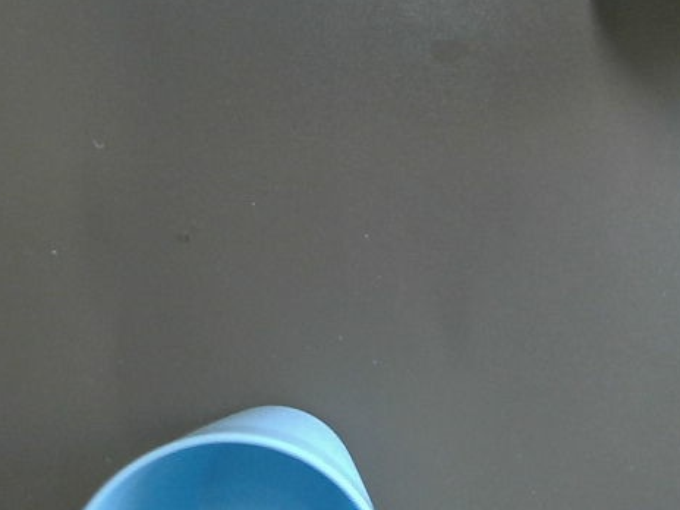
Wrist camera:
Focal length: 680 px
Relative to the camera, pixel x=481, y=381 sits at a depth of 0.233 m.
The depth at pixel x=649, y=142 is 0.234 m.
Pixel x=424, y=188 and pixel x=481, y=381 sit about 0.070 m from each other.
The estimated distance from pixel x=261, y=364 to pixel x=513, y=438 is 0.091 m.
Along the camera's viewing axis, pixel x=424, y=188 is 0.236 m out.
From where the picture was taken, pixel x=261, y=364 is about 0.236 m away.
Seen from the camera, pixel x=353, y=5 lies at a depth of 0.238 m.
